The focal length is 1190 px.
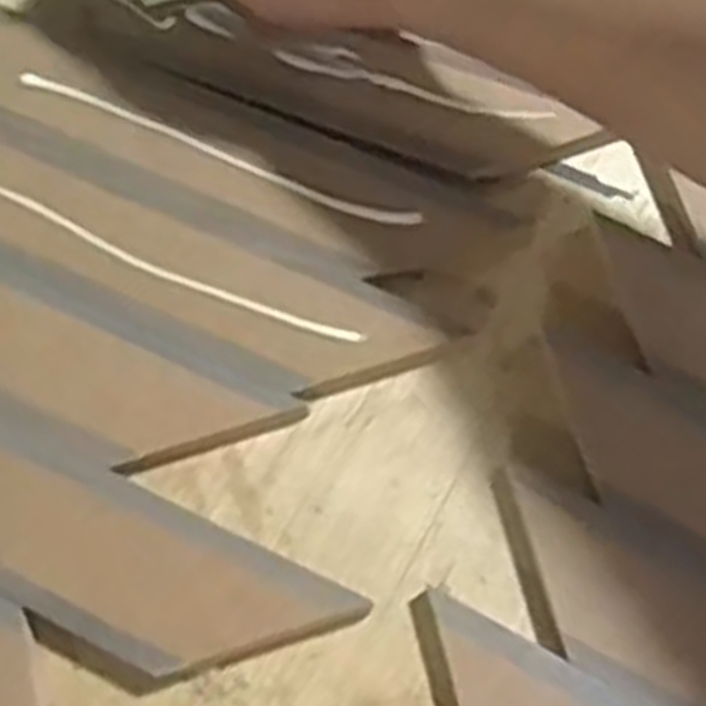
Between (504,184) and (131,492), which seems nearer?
(131,492)

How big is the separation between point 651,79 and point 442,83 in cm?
11.9

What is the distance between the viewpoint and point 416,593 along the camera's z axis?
345mm

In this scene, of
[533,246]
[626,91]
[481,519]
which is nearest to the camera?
[626,91]

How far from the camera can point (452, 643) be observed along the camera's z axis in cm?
33.1

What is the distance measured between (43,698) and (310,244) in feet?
0.52

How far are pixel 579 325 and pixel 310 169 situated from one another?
105 millimetres

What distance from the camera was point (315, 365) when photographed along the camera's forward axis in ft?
1.21

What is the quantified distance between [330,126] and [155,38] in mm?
73

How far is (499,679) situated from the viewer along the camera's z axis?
0.32 meters

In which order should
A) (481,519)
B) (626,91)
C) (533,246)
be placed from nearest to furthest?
(626,91), (481,519), (533,246)

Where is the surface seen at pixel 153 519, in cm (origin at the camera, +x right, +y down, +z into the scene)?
(-5.8, 4.9, 35.2)

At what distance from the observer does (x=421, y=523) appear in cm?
35.4

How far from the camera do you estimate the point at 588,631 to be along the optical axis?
328mm

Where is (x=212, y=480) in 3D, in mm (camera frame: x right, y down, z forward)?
(-43, 39, 365)

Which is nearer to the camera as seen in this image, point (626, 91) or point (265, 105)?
point (626, 91)

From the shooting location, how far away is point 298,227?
39.1cm

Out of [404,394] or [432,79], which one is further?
[432,79]

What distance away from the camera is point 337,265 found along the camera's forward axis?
1.257 feet

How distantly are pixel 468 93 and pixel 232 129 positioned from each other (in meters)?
0.08

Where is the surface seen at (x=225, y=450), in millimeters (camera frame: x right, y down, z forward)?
(-39, 30, 369)

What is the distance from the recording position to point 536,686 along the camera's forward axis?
12.68 inches

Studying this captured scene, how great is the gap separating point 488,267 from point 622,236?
47mm
